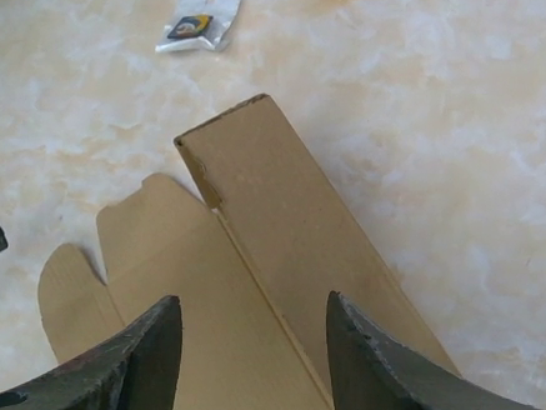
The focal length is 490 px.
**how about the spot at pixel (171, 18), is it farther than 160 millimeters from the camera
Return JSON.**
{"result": true}

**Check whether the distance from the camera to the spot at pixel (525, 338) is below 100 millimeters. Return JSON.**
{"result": false}

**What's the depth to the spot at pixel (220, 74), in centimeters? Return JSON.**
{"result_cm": 35.9}

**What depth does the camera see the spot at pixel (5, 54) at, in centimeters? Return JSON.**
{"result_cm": 40.7}

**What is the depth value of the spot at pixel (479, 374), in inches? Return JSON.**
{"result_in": 10.7}

